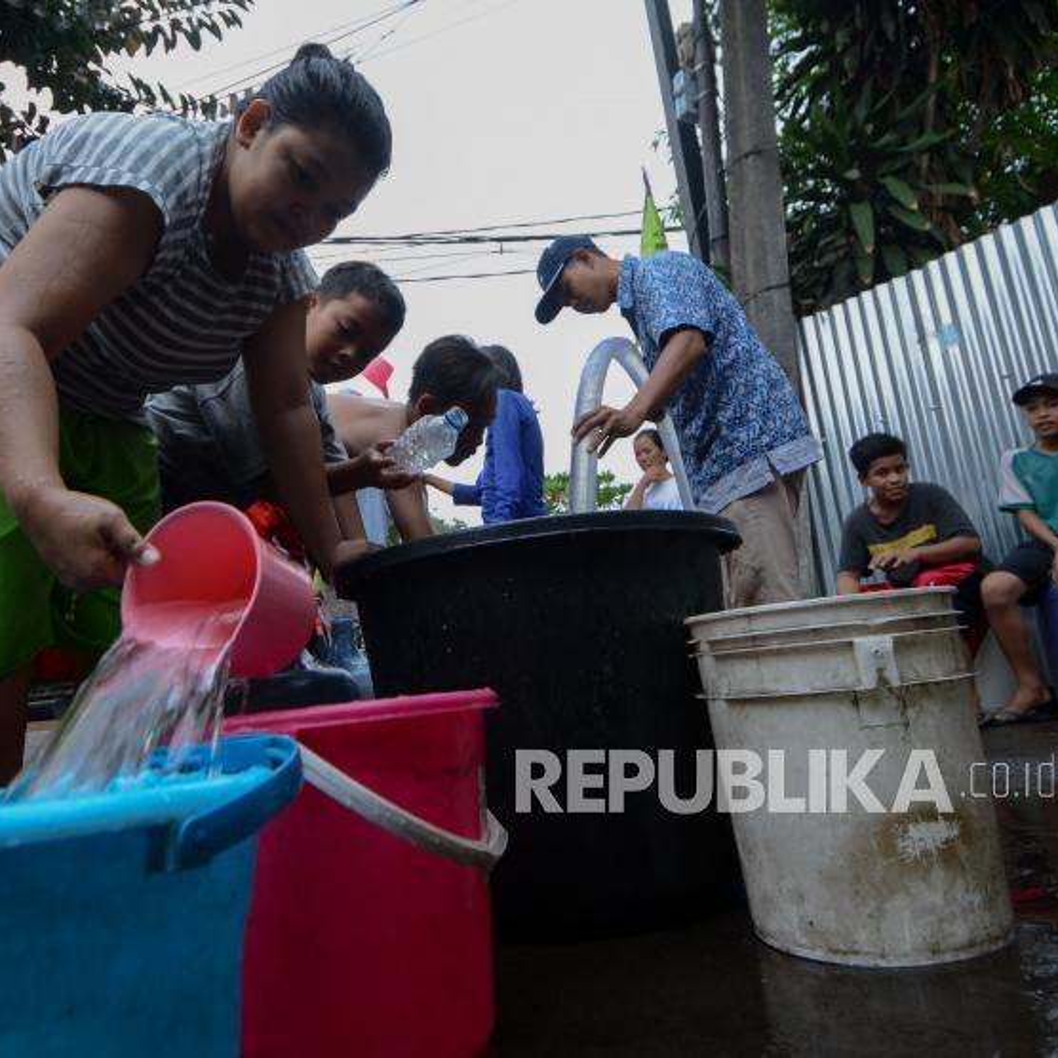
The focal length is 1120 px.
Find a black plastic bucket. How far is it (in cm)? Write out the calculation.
Location: (568, 695)
Endpoints: (507, 524), (651, 927)
Span in pixels = sqrt((651 - 507)^2 + (927 - 524)^2) = 428 px
Physical span: about 57.7 cm
Depth = focal length * physical span / span in pixels = 1120 * 57.7 / 428 = 151.0 cm
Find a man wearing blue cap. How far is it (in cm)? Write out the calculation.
Location: (699, 400)
Endpoints: (585, 236), (802, 594)
Span in pixels = sqrt((802 - 585)^2 + (594 - 236)^2) = 419 px
Physical span: about 82.6 cm
Depth = focal length * physical span / span in pixels = 1120 * 82.6 / 419 = 220.8 cm
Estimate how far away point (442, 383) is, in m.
2.410
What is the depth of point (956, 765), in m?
1.343
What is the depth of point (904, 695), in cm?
133.6
